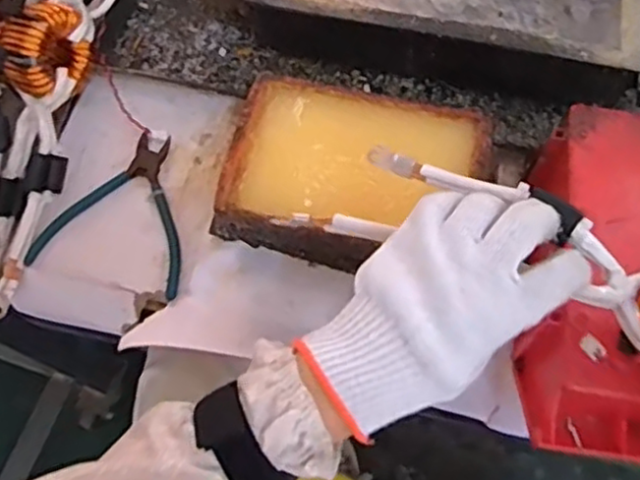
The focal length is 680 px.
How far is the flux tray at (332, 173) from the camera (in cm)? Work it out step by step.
Edges: (236, 128), (495, 175)
True size parallel to the image plane ≈ 21.7 cm
Apparent size = sqrt((495 - 236)^2 + (175 - 128)^2) = 263 px
Depth = focal length * true size / apparent size = 680 * 21.7 / 263 = 56.1 cm
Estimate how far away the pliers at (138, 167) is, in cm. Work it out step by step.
Edges: (168, 136), (168, 302)
True size parallel to the image plane ≈ 14.0 cm
Apparent size = 302 - 136 = 166 px
Depth = focal length * true size / apparent size = 680 * 14.0 / 166 = 57.3 cm
